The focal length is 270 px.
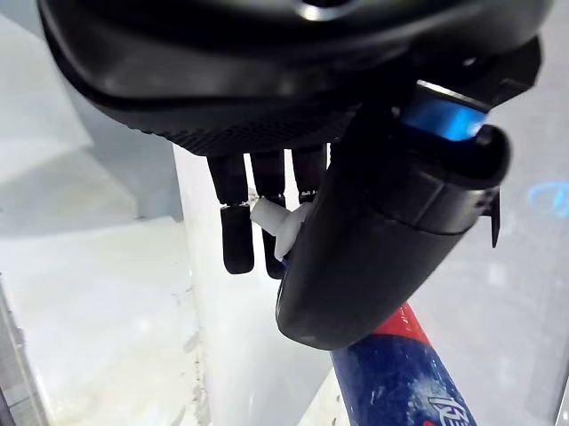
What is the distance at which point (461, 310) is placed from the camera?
0.51 m

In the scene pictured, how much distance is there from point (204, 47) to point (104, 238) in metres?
0.14

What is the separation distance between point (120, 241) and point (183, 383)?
0.12m

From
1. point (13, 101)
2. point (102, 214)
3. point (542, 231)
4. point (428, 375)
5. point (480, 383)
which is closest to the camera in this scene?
point (428, 375)

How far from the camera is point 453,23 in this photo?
0.131 feet

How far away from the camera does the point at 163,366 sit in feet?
0.62

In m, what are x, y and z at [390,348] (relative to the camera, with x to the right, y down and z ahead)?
(0.031, 0.042, 0.090)

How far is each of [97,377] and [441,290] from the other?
540 millimetres

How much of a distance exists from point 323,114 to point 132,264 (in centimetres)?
15.3

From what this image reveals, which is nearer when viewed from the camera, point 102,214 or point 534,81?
point 534,81

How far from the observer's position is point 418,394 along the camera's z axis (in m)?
0.08

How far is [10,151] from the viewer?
111 mm

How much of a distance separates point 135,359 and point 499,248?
530 millimetres

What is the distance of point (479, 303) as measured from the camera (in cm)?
49.1

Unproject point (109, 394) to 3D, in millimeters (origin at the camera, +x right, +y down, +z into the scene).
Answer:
(-111, 102, 160)

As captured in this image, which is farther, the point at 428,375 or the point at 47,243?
the point at 47,243

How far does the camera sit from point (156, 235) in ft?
0.56

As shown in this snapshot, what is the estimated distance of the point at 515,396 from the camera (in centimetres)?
48.8

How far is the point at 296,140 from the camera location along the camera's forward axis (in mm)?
80

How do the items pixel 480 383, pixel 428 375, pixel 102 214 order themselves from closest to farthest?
1. pixel 428 375
2. pixel 102 214
3. pixel 480 383

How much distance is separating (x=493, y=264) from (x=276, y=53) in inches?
21.77

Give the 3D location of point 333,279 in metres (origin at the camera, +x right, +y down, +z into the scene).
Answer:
(0.009, 0.013, 0.063)

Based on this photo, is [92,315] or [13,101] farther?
[92,315]
